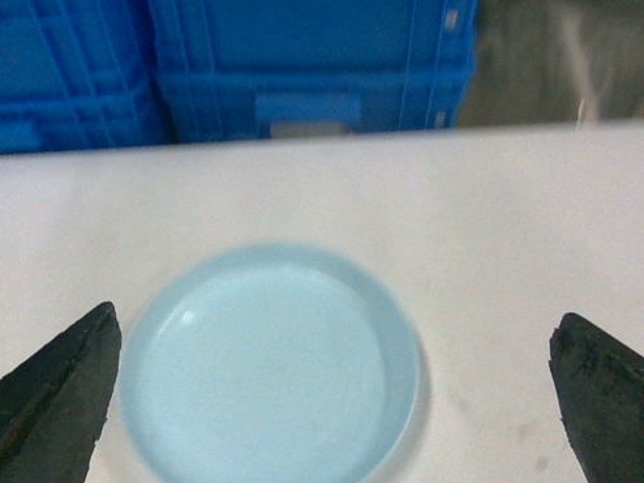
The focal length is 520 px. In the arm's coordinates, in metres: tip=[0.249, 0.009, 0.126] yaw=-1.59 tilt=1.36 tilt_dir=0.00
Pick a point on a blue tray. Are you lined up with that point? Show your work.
Blue tray: at (273, 370)
Spot straight below the gripper: below the image
Error right in the image ≈ -0.039 m
Error up in the image ≈ 0.118 m
Image right, in the arm's axes = (cos(yaw), sin(yaw)) = (cos(-1.59), sin(-1.59)) = (-0.019, -1.000)
Image up, in the arm's axes = (-sin(yaw), cos(yaw)) = (1.000, -0.019)
Move = error right × image right + error up × image up = -0.039 × (-0.019, -1.000) + 0.118 × (1.000, -0.019) = (0.119, 0.037) m
New position = tip + move = (0.249, 0.009) + (0.119, 0.037) = (0.368, 0.046) m
Length of the move = √(0.119² + 0.037²) = 0.125 m
Lined up (within 0.02 m)? 0.125 ≥ 0.02, so no
